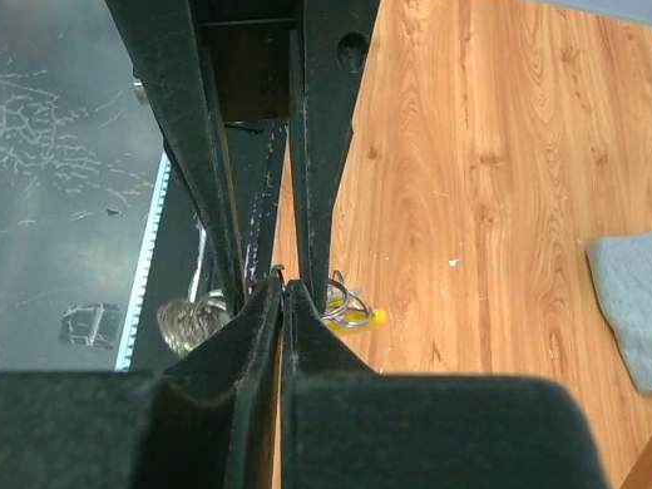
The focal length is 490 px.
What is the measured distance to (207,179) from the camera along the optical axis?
13.3 cm

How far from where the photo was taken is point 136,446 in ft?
0.101

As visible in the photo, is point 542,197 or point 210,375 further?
point 542,197

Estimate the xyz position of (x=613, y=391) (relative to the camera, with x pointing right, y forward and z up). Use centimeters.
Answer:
(34.9, 61.0, -17.9)

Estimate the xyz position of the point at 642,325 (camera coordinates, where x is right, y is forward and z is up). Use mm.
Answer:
(390, 617, -99)

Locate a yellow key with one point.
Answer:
(357, 317)

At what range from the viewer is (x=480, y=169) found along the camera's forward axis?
26.54 inches

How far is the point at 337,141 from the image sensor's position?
0.439 feet

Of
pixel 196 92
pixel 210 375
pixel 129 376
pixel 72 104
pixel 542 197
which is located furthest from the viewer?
pixel 542 197

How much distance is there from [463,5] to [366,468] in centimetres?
86.7

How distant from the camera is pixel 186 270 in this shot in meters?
0.545

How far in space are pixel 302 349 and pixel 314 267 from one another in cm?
5.7

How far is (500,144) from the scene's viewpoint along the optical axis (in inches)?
27.36

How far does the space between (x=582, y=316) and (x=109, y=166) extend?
2.017ft

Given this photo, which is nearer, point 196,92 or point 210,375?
point 210,375

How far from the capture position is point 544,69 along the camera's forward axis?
0.761 m

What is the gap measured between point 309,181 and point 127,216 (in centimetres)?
47.0

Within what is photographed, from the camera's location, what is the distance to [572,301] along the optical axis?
2.092 ft
